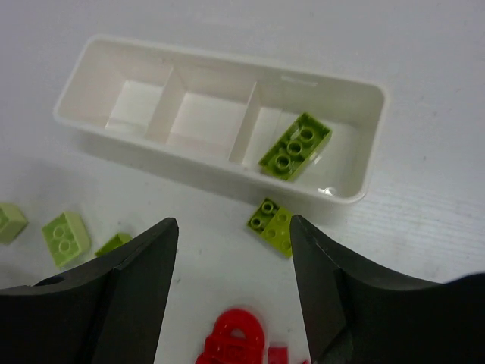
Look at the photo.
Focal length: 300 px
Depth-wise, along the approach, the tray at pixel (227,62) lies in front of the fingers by 16 centimeters.
